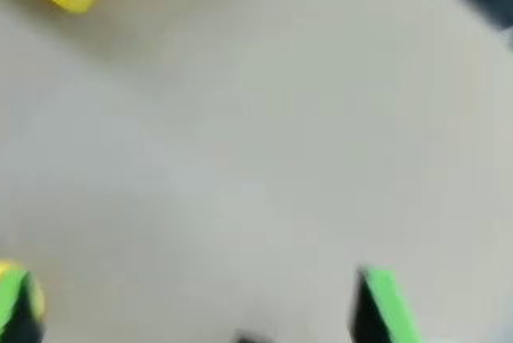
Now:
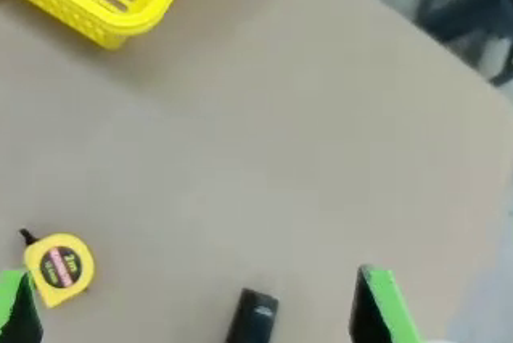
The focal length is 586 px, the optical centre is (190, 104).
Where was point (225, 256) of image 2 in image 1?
[220, 296]
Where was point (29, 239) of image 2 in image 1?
out of view
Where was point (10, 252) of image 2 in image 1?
out of view
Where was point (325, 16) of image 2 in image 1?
out of view
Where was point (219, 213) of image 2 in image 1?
[213, 239]
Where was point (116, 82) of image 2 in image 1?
[81, 58]
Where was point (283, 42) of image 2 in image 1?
[304, 15]
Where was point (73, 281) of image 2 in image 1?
hidden
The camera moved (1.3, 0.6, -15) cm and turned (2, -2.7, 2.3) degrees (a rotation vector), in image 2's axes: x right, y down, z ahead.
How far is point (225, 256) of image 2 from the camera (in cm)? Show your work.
Same point in image 1: (220, 296)
Lens distortion: too large to triangulate
Depth: about 55.6 cm
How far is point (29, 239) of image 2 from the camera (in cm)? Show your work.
Same point in image 1: out of view, so can't triangulate
Depth: about 52.1 cm
